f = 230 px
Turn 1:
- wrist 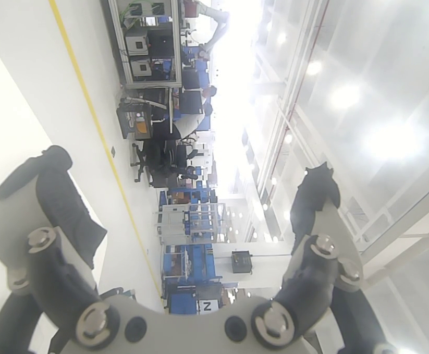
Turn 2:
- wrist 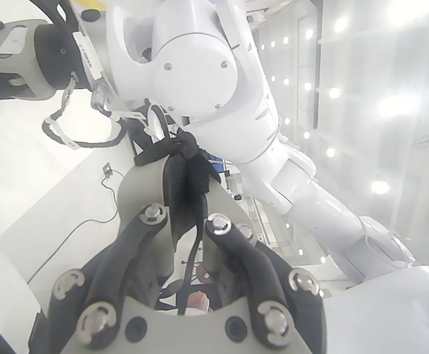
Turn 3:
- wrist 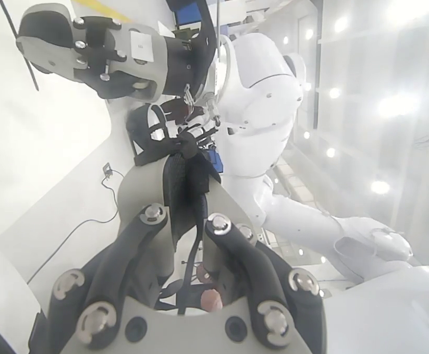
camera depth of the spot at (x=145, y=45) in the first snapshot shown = 2.89 metres
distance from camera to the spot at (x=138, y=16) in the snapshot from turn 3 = 3.01 metres
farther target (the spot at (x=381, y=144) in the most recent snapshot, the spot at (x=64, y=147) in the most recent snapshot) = The spot at (x=381, y=144) in the most recent snapshot
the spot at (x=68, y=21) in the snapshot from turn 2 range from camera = 0.16 metres
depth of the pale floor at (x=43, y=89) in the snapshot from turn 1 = 1.48 metres
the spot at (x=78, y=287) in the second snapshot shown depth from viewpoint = 0.07 metres
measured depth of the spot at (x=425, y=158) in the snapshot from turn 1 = 4.19 metres
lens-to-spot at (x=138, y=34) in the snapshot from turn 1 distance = 2.79 metres
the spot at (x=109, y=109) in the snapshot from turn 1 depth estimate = 2.66 metres
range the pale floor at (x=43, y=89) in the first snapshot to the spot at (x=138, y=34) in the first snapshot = 1.80 metres
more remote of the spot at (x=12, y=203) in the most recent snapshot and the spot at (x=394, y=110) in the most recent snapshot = The spot at (x=394, y=110) in the most recent snapshot
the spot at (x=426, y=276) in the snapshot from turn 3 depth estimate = 0.38 metres
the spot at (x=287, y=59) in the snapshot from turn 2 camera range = 6.42 metres
